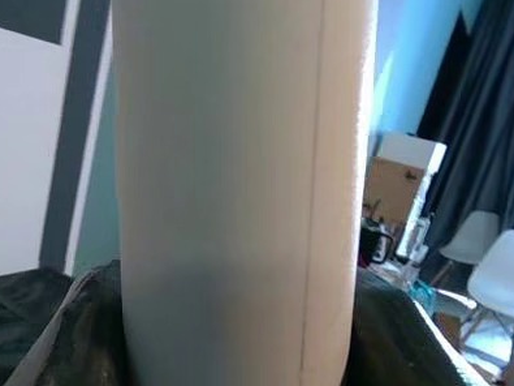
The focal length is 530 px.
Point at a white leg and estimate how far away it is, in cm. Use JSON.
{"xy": [245, 59], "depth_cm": 5.7}
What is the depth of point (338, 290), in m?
0.06
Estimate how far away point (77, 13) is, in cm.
80.5
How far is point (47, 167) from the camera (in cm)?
84.9
